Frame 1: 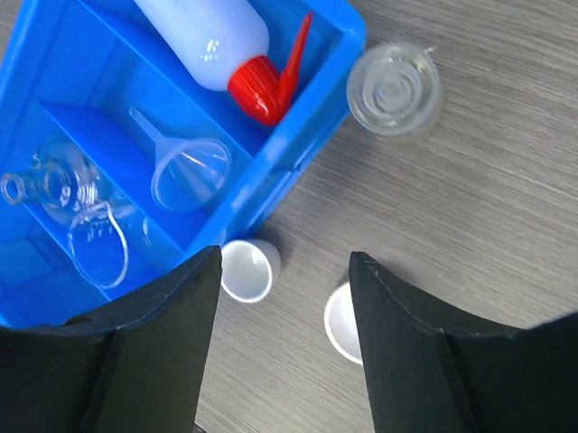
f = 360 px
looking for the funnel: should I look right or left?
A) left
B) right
A
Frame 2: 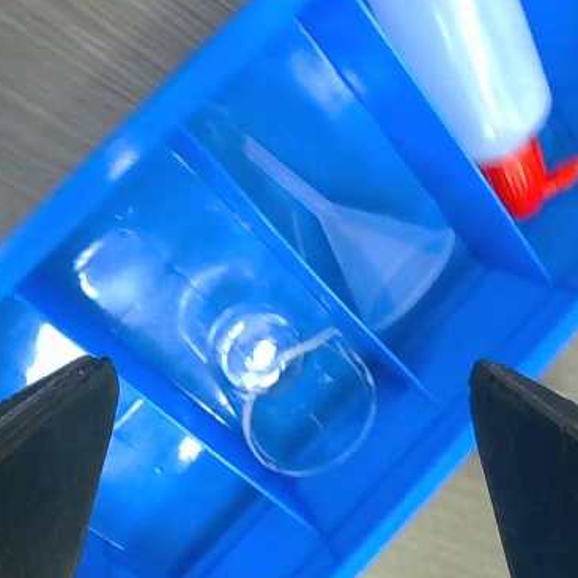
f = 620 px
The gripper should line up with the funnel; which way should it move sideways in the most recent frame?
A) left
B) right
B
